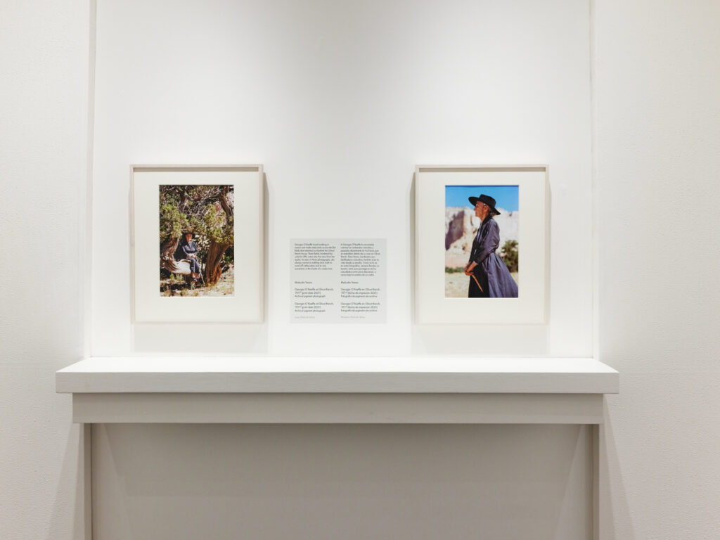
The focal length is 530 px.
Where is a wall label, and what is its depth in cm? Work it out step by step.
Location: (338, 280)
Endpoints: (290, 281), (385, 279)
Apparent size = sqrt((385 - 290)^2 + (281 - 279)^2) = 95 px
Real size ≈ 26.4 cm
Depth = focal length * real size / apparent size = 530 * 26.4 / 95 = 147.3 cm
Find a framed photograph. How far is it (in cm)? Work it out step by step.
Location: (197, 244)
Endpoints: (195, 166), (200, 322)
Apparent size = sqrt((200 - 195)^2 + (322 - 166)^2) = 156 px
Real size ≈ 42.6 cm
Depth = focal length * real size / apparent size = 530 * 42.6 / 156 = 144.7 cm
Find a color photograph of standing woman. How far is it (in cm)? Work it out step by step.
Location: (487, 256)
Endpoints: (481, 193), (491, 297)
Apparent size = sqrt((491 - 481)^2 + (297 - 193)^2) = 104 px
Real size ≈ 28.4 cm
Depth = focal length * real size / apparent size = 530 * 28.4 / 104 = 144.7 cm
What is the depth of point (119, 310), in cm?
146.2
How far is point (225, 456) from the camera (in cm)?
144.3
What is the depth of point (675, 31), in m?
1.392
